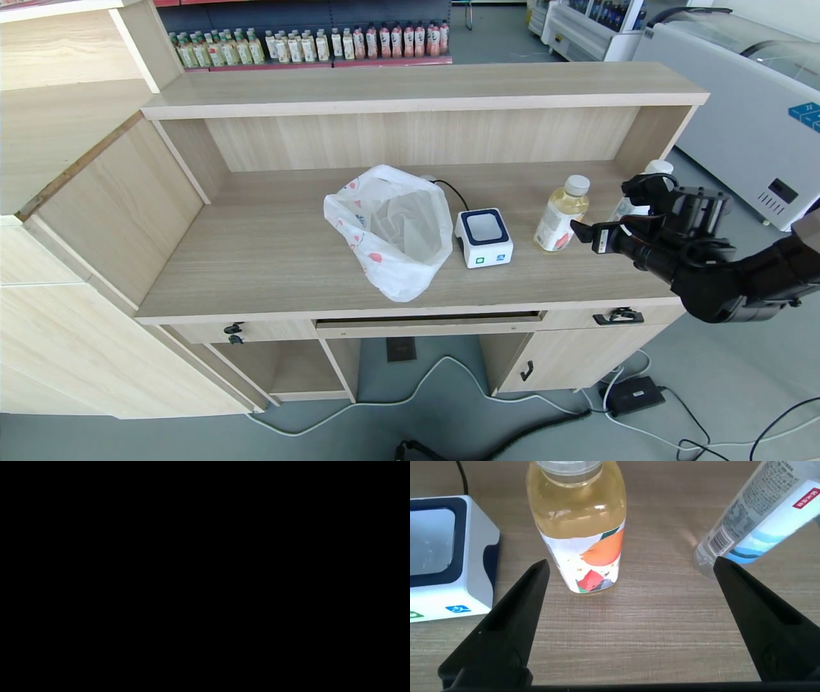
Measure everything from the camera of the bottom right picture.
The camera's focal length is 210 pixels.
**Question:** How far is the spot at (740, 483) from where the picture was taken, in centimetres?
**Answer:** 33.7 centimetres, roughly.

